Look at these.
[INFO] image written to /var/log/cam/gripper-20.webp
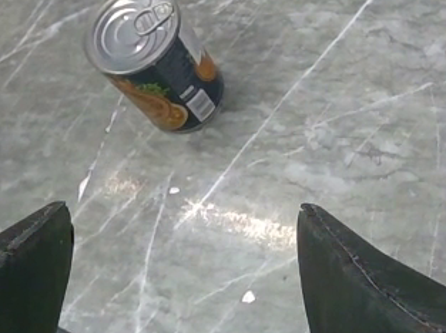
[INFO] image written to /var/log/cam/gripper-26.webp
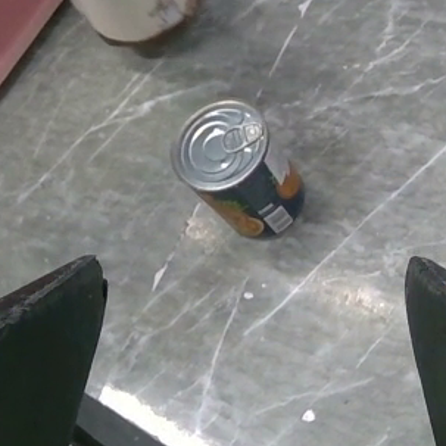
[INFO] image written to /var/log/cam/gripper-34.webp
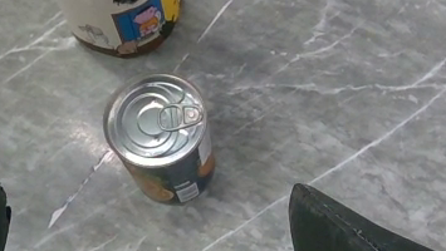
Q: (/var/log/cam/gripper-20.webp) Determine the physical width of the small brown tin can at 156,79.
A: 6.7 cm
